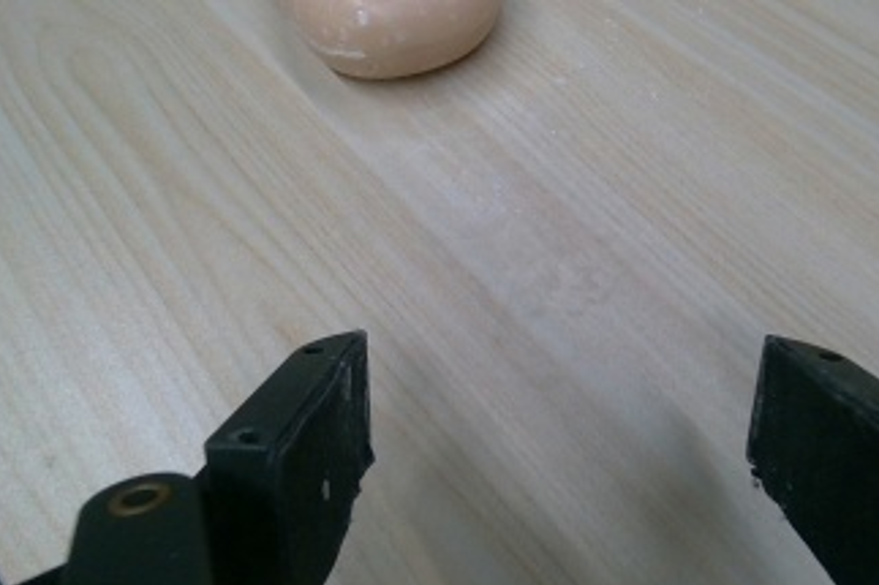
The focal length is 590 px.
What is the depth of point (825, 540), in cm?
7.6
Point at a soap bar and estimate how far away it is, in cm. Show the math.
Position in the image: (393, 34)
Edge pixels: (306, 39), (485, 39)
Apparent size = 485 - 306 = 179 px
Real size ~ 4.3 cm
Distance from the camera = focal length * real size / apparent size = 590 * 4.3 / 179 = 14.2 cm
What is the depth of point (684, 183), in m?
0.140
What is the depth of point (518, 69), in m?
0.153
